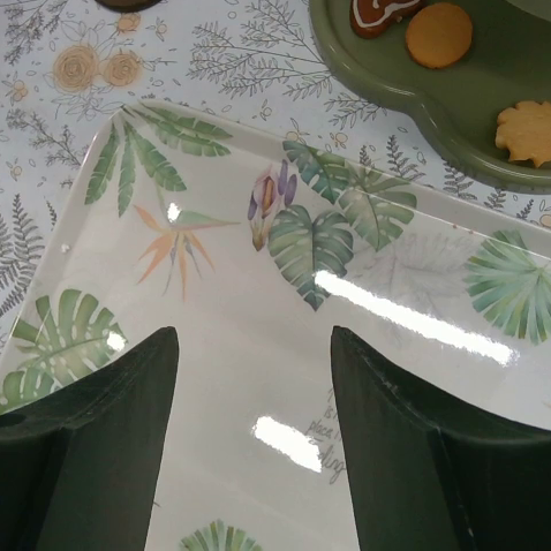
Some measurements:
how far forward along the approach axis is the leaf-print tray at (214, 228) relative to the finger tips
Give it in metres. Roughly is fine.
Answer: Close to 0.15 metres.
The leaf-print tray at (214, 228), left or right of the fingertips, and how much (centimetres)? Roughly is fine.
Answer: Looks like 3 centimetres left.
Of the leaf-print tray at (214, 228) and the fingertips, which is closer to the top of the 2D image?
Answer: The leaf-print tray at (214, 228) is closer to the top edge than the fingertips.
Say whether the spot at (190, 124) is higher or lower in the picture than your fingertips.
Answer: The spot at (190, 124) is higher in the picture.
